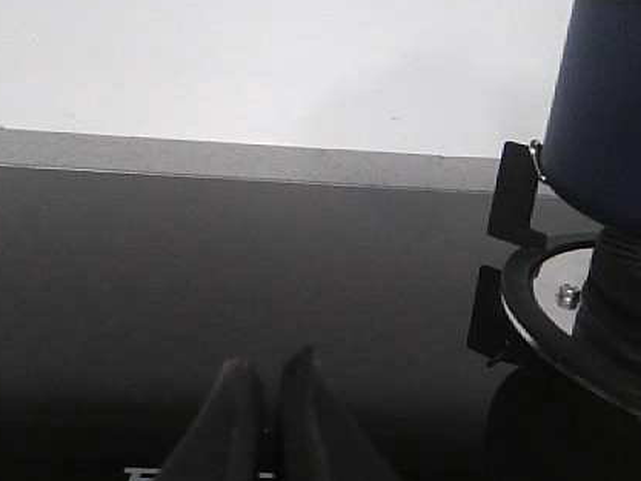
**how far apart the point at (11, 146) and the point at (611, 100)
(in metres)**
Estimated: 0.385 metres.

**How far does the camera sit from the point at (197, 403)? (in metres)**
Close to 0.271 metres.

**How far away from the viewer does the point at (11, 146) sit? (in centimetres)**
I'd say 49.9 centimetres.

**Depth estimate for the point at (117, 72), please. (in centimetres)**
The point at (117, 72) sits about 52.3 centimetres away.

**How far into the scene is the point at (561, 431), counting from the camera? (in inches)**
10.8 inches.

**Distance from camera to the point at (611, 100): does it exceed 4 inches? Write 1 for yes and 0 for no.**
1

